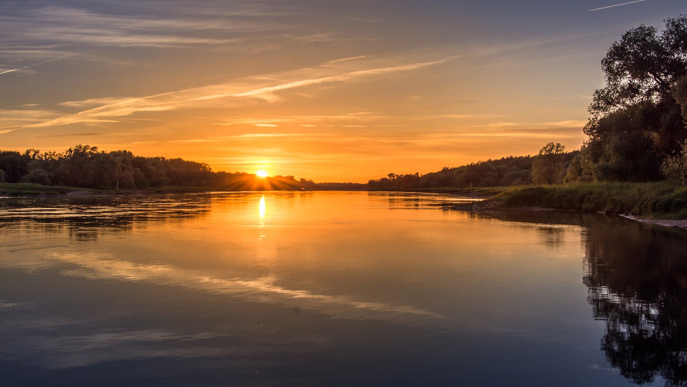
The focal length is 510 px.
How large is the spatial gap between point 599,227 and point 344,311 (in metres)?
22.6

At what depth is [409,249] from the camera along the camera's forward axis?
19.3 meters

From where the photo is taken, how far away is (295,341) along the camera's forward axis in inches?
325

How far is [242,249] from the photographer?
19.1m

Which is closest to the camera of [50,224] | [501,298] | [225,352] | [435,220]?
[225,352]

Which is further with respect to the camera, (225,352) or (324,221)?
(324,221)

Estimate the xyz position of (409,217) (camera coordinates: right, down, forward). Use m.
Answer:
(4.82, 1.76, 37.00)

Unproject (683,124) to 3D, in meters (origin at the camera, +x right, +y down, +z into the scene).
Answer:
(28.09, -5.72, 41.81)

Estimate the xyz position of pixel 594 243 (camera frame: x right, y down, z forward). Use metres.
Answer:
(10.20, 2.05, 20.61)

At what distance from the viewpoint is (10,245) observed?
19.2 meters

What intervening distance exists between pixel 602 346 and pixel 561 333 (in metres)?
0.76

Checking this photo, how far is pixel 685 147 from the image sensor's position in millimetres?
31750

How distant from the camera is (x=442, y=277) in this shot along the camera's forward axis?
13562 millimetres

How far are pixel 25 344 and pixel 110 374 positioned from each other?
216cm

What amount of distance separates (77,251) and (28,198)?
68493 mm

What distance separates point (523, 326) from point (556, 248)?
37.5 ft

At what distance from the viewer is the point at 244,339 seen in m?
8.34

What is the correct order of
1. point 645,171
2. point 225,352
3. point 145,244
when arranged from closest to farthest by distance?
point 225,352
point 145,244
point 645,171

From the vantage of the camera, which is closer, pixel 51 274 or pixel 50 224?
pixel 51 274

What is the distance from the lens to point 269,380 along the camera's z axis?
675 centimetres

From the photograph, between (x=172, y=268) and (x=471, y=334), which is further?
(x=172, y=268)

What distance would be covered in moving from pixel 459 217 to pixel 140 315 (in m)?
30.8

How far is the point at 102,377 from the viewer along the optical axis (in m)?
6.85
